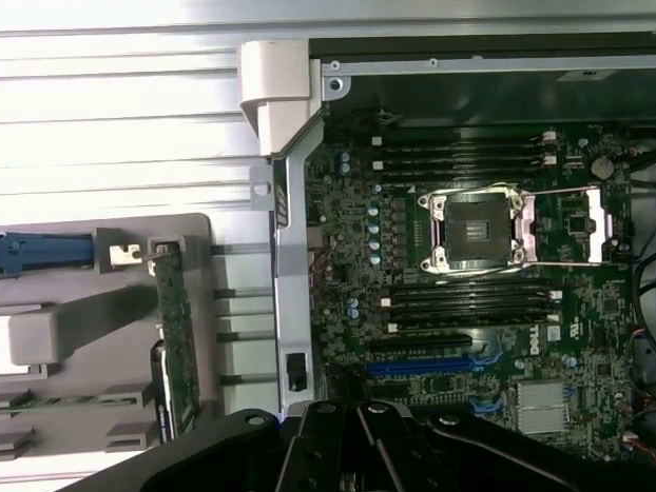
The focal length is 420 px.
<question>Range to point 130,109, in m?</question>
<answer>around 0.368 meters</answer>
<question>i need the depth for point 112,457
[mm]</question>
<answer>around 373 millimeters</answer>
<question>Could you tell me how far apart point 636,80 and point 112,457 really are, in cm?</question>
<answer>around 50.7 centimeters</answer>
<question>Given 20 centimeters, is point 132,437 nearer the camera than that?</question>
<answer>nope</answer>
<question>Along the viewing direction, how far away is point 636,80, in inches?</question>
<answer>around 10.4 inches</answer>
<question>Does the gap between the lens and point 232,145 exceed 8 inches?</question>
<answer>yep</answer>
